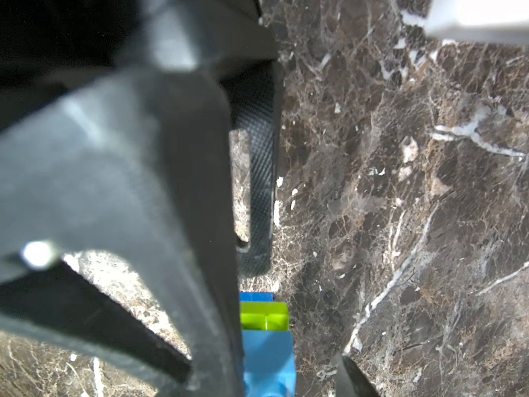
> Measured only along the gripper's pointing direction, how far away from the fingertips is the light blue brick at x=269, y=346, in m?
0.008 m
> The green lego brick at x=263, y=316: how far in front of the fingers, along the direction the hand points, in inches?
0.8 in
